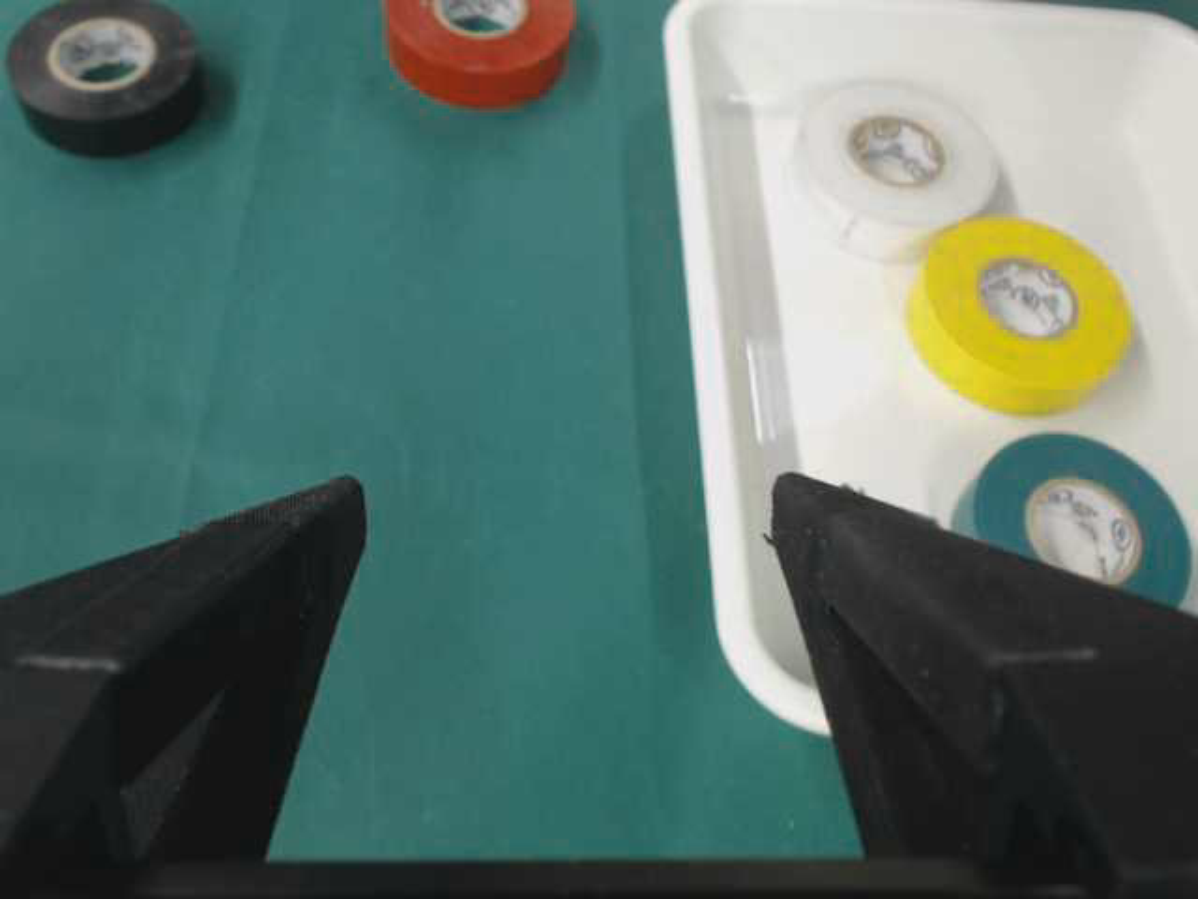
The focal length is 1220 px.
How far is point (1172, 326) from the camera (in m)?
0.439
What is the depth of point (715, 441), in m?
0.356
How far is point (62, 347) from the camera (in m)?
0.386
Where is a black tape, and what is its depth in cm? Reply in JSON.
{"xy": [103, 73], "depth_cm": 42.8}
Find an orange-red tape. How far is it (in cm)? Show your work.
Pixel: (480, 42)
Opposite edges: (390, 55), (566, 55)
Span in pixels = 566 - 390 = 176 px
Physical span ≈ 6.6 cm
Depth = focal length · physical span / span in pixels = 1220 · 6.6 / 176 = 45.8 cm
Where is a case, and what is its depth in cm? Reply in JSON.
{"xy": [701, 373], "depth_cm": 37.2}
